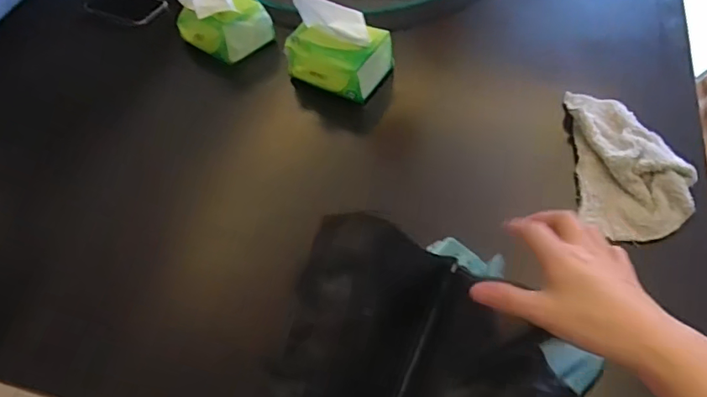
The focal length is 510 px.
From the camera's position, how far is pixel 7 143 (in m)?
1.266

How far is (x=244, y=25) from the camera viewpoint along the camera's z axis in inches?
32.45

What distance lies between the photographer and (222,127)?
1.613 m

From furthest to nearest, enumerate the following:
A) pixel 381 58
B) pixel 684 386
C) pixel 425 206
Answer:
pixel 425 206, pixel 381 58, pixel 684 386

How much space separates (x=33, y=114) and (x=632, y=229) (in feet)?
4.447

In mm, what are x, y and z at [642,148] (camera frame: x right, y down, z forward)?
(355, -61, 616)

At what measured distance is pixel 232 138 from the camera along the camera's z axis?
170.3cm

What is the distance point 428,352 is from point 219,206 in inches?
53.74

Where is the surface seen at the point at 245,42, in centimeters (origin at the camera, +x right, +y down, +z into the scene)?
(-17.5, -25.4, 83.8)

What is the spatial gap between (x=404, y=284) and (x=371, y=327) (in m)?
0.051

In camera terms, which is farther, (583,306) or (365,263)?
(365,263)

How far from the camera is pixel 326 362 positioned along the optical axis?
404 mm

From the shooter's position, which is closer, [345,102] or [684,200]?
[684,200]

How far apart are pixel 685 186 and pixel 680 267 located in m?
0.119

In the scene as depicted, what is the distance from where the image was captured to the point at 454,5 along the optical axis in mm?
1038

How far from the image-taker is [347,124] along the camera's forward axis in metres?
0.806

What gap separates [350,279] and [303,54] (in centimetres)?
44.3

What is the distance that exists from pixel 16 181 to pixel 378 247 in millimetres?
1221

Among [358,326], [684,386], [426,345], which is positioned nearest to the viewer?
[684,386]

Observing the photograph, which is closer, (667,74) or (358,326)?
(358,326)

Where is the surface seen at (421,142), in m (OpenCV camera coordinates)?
(0.247, -0.205, 1.863)

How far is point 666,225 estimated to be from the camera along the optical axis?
0.580 meters

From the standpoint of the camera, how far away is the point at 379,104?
0.799m
